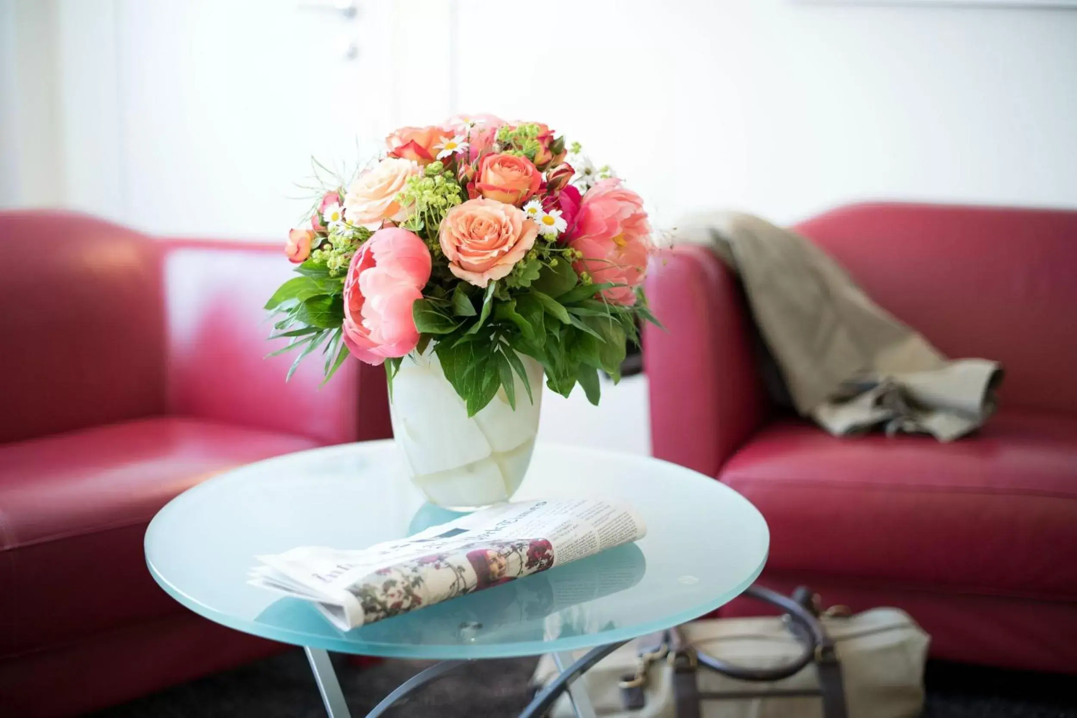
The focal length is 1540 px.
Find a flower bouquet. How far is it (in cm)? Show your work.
Pixel: (470, 289)
Edge pixels: (408, 471), (544, 125)
Size in pixels = √((544 - 408)² + (471 - 125)²) = 372 px
Physical size ≈ 36.1 cm
Distance from the camera = focal length · physical size / size in pixels = 1540 · 36.1 / 372 = 149.4 cm
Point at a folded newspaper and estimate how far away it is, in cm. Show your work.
Pixel: (446, 557)
Edge pixels: (252, 583), (640, 518)
Size in pixels = √((640 - 252)² + (583 - 518)²) = 393 px
Physical size ≈ 35.1 cm
Distance from the camera = focal length · physical size / size in pixels = 1540 · 35.1 / 393 = 137.5 cm
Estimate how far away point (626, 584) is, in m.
1.43
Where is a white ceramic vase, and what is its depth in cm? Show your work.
Pixel: (462, 439)
Edge pixels: (391, 392), (522, 474)
Size in pixels = √((522 - 391)² + (474 - 392)²) = 155 px
Physical size ≈ 15.7 cm
Distance from the camera = focal length · physical size / size in pixels = 1540 · 15.7 / 155 = 156.0 cm
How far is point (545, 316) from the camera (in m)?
1.49
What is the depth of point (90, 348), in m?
2.27
